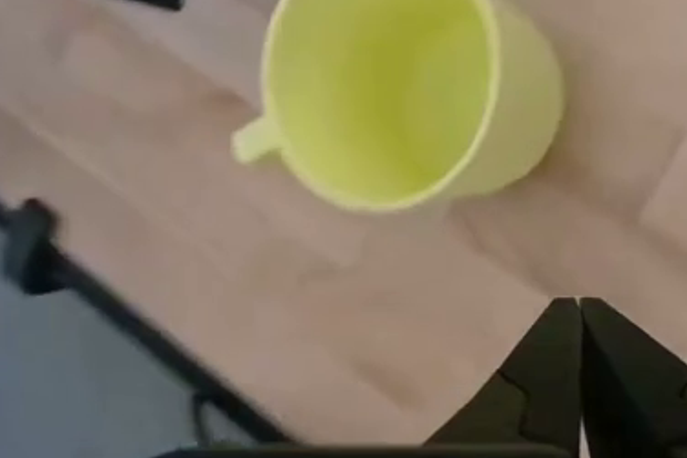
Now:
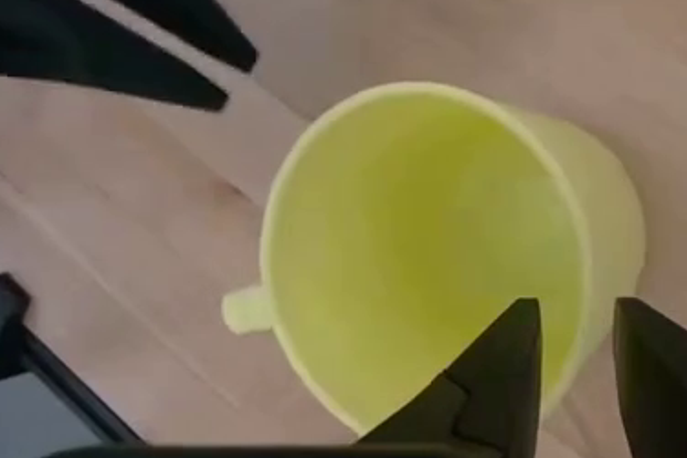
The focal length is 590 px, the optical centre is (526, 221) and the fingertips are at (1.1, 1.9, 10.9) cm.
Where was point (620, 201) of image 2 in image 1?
[543, 70]
